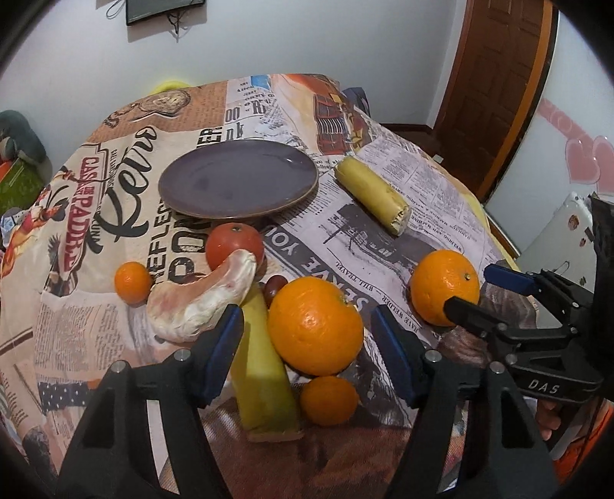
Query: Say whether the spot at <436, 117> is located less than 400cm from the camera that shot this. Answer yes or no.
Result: yes
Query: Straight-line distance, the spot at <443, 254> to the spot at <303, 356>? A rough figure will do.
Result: approximately 14cm
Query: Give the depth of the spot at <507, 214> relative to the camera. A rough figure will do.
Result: approximately 93cm
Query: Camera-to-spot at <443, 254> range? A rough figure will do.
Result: approximately 18cm
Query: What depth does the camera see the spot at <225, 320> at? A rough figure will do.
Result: approximately 9cm
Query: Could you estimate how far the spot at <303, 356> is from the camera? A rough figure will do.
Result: approximately 12cm
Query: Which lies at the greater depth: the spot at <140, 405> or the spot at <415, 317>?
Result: the spot at <415, 317>
